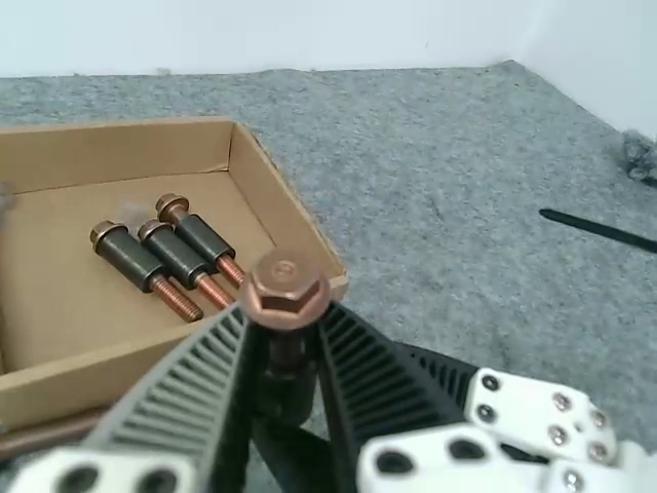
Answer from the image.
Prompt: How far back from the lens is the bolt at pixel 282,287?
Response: 10.4 cm

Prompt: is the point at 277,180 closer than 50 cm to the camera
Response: Yes

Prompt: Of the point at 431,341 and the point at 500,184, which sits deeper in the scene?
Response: The point at 500,184

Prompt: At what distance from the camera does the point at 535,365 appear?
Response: 27.2 cm

